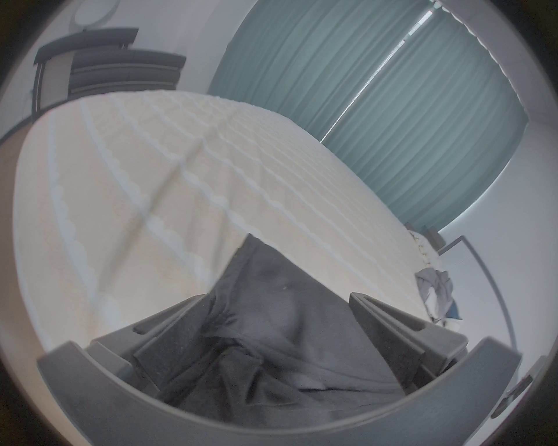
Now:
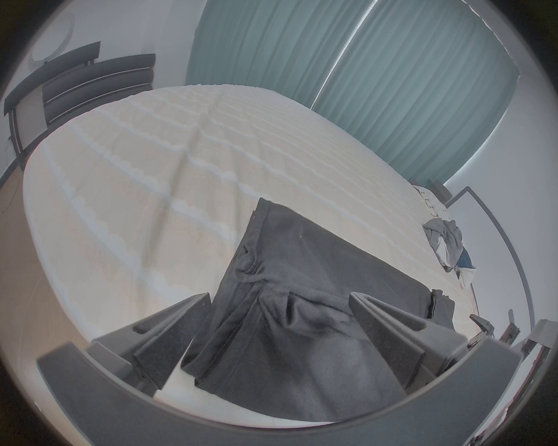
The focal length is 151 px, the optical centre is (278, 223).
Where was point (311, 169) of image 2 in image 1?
[311, 206]
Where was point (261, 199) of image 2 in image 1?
[249, 236]
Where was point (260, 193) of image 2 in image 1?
[251, 227]
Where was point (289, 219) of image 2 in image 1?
[275, 265]
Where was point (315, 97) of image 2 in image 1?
[327, 132]
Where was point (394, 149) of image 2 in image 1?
[395, 192]
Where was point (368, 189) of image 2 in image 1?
[366, 233]
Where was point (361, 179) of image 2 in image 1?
[360, 221]
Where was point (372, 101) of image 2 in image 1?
[381, 143]
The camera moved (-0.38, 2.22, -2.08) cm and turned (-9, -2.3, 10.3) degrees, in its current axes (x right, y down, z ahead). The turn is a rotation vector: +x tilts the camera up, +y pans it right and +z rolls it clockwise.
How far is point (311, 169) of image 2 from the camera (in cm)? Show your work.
Match in image 1: (311, 206)
Lens distortion: small
Without the rotation = (311, 206) rotated by (9, 2.3, -10.3) degrees = (313, 175)
Disparity in y = 175 - 169 = 6 px, too small to triangulate
Depth by eye ≈ 31.1 cm
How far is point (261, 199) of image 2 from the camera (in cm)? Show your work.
Match in image 1: (249, 236)
Lens distortion: small
Without the rotation = (249, 236) rotated by (9, 2.3, -10.3) degrees = (256, 217)
Disparity in y = 217 - 199 = 18 px
Pixels from centre = 217 - 223 = -6 px
Depth = (focal length * move down - pixels from centre * move ahead) / disparity = (151 * 2.22 - (-6) * (-2.08)) / 18 = (335.22 - 12.48) / 18 = 322.74 / 18 = 17.9 cm
